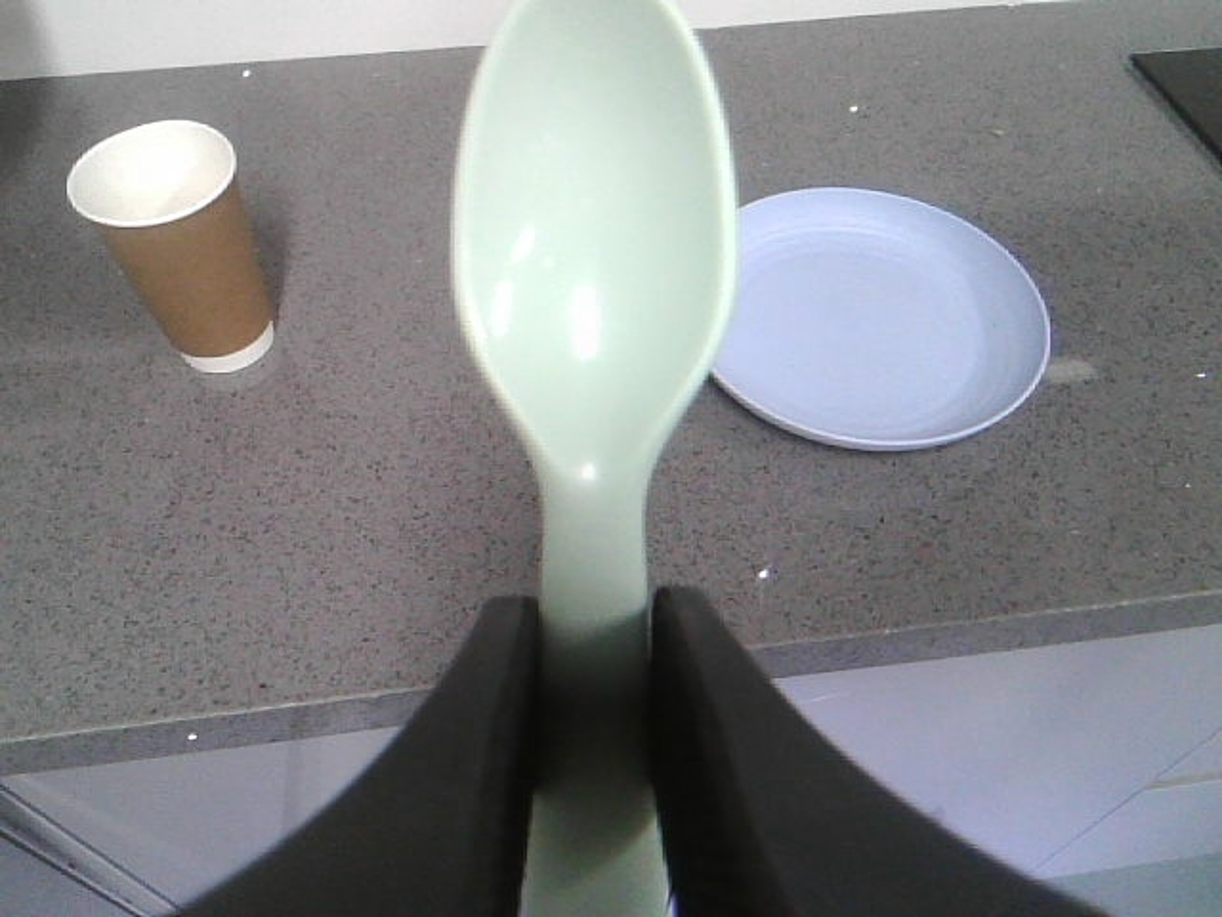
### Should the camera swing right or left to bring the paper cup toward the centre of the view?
left

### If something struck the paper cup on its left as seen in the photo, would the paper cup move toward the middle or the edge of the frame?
the middle

